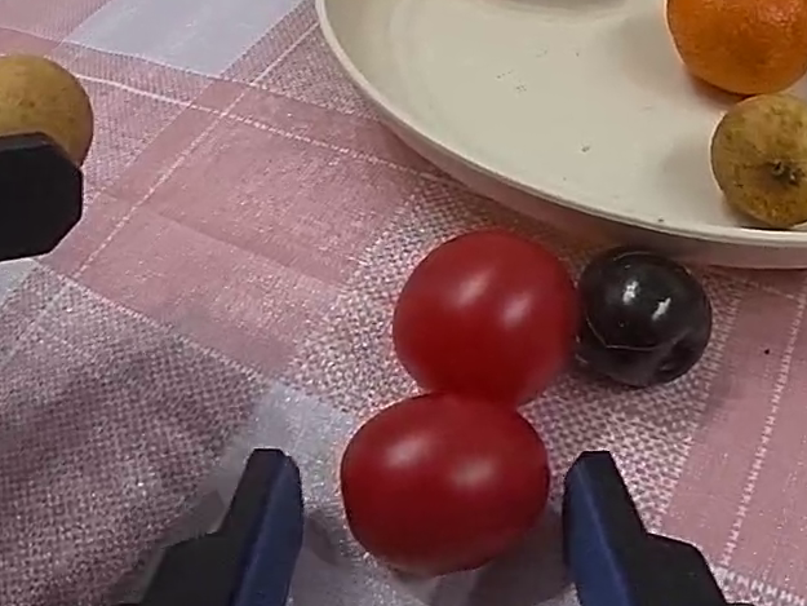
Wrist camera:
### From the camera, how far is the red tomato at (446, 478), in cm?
The depth of the red tomato at (446, 478) is 10.7 centimeters.

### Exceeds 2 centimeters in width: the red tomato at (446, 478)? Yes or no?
Yes.

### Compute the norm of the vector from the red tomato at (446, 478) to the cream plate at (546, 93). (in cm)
The real-world distance between the red tomato at (446, 478) and the cream plate at (546, 93) is approximately 11.5 centimeters.

